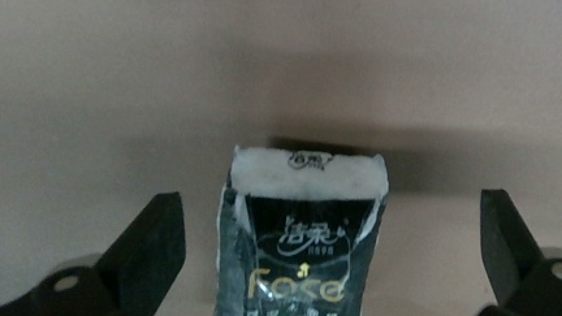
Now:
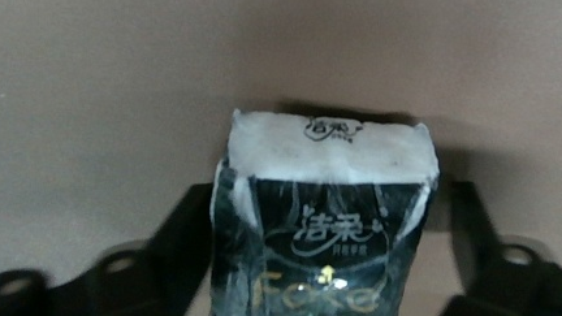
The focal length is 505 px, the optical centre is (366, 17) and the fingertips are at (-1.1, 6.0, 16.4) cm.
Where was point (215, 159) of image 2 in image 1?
[218, 184]
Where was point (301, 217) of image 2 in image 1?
[284, 225]
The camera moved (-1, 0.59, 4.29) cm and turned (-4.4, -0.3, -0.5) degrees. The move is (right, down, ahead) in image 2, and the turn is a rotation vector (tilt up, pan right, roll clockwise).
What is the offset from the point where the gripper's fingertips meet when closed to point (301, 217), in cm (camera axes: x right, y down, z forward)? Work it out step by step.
In image 1: (284, 225)
Lens distortion: small
Without the rotation = (284, 225) rotated by (4.4, 0.3, 0.5) degrees = (287, 180)
Shift in y = 180 - 217 = -37 px
Pixels from centre = 180 - 17 = 163 px
Depth = (focal length · move down - pixels from centre · move ahead) / shift = (505 · 0.59 - 163 · 4.29) / (-37) = (297.95 - 699.27) / (-37) = -401.32 / (-37) = 10.8 cm
Right of the camera = (x - centre x) · depth / focal length = (301 - 366) · 10.8 / 505 = -1.4 cm
Down from the camera = (y - centre y) · depth / focal length = (217 - 17) · 10.8 / 505 = 4.3 cm
From the fingertips = (right, down, depth) - fingertips = (-1.4, 4.3, 10.8) - (-1.1, 6.0, 16.4) = (-0.3, -1.7, -5.6) cm
If I closed now, would that point be between the fingertips? no
